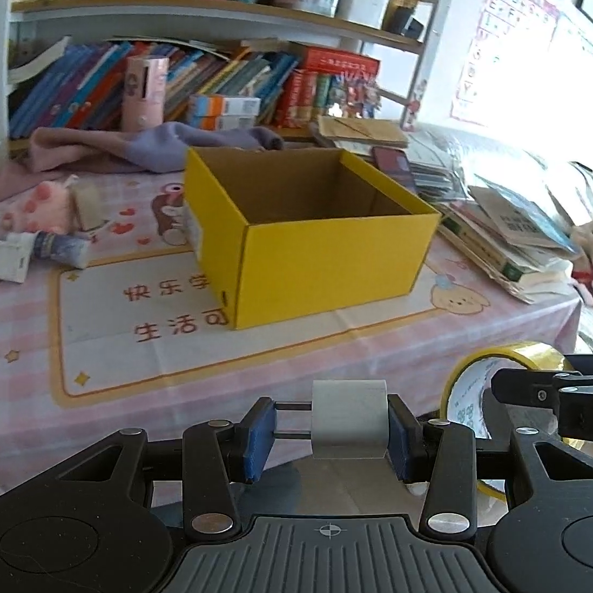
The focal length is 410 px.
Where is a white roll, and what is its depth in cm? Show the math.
Location: (350, 416)
Opposite edges: (349, 380), (349, 457)
Apparent size = 457 - 380 = 77 px
Real size: about 2.7 cm
Distance from the camera = focal length * real size / apparent size = 410 * 2.7 / 77 = 14.4 cm
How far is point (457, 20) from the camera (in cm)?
111.1
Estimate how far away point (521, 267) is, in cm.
58.9
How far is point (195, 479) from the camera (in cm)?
7.3
